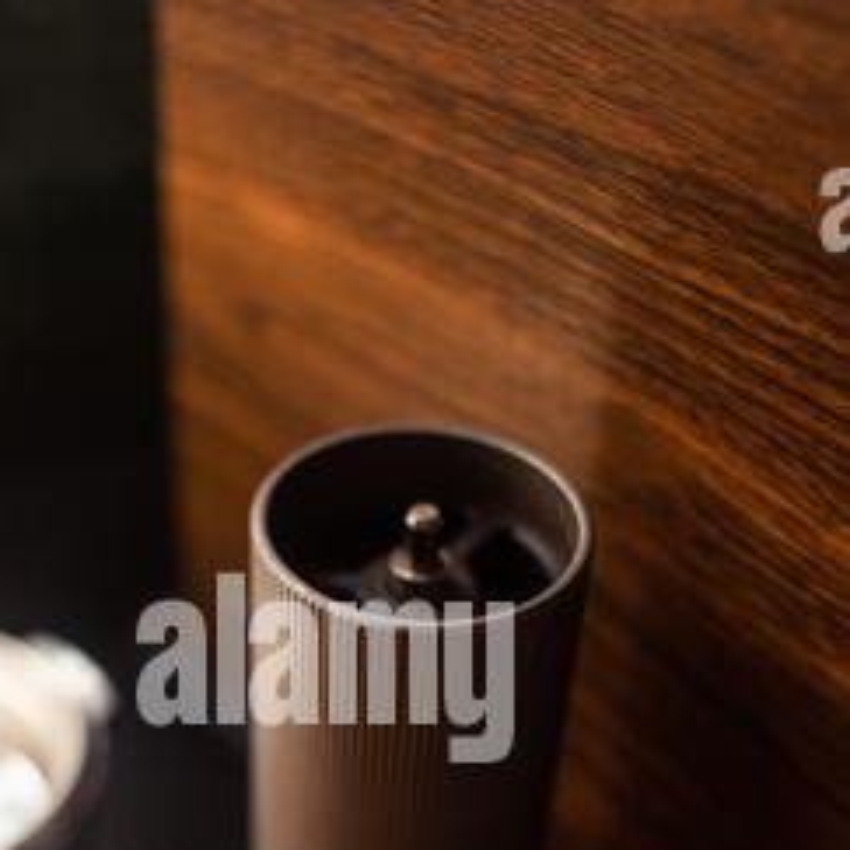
What distance is there between pixel column 435, row 138 and the grinder top opening at pixel column 421, row 519 (millimetres)?
Answer:
66
How far apart, point to point, are pixel column 418, row 99 and pixel column 736, row 704 (millimetres)?
Answer:
109
How far into the scene is the grinder top opening, counting from the camera (millimetres)?
Answer:
401
